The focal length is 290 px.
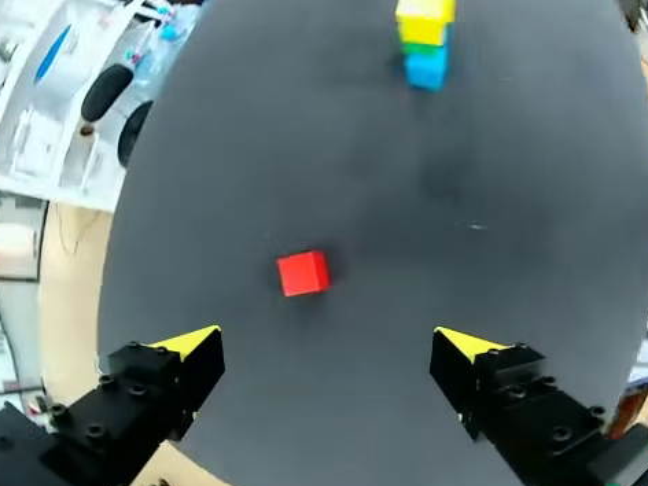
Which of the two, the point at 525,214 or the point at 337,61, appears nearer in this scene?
the point at 525,214

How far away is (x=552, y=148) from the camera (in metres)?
0.189

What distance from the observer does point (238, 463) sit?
26.1 centimetres

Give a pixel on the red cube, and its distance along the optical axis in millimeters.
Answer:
(302, 275), 221 millimeters

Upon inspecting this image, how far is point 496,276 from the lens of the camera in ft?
0.664

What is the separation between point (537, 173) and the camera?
194 millimetres

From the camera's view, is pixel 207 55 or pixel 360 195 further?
pixel 207 55

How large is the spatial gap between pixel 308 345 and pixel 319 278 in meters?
0.070

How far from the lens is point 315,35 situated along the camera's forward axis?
0.270 metres

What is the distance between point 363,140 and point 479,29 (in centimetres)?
19.2

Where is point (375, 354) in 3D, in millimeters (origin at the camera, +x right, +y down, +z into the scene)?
(43, 94, 228)

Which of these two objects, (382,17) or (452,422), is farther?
(382,17)

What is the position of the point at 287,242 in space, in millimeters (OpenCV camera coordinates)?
(-33, -1, 259)

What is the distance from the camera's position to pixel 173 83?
336 millimetres

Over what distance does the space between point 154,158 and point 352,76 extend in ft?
0.899

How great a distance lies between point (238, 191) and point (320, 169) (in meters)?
0.089

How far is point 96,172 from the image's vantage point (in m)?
1.097

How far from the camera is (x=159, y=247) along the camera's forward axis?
31.1 centimetres
